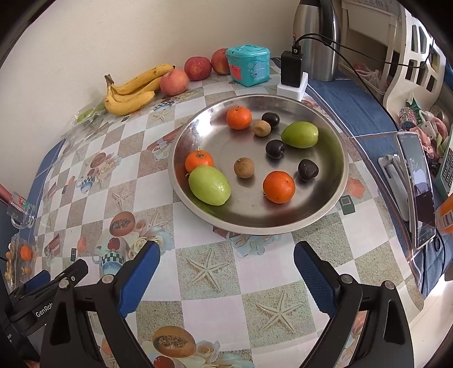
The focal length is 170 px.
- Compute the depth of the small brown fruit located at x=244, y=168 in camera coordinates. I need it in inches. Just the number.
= 8.0
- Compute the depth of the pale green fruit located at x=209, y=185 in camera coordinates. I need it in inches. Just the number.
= 7.1
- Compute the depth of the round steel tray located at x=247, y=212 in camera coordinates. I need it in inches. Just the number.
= 7.7
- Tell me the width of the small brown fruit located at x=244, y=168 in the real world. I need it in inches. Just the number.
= 1.0
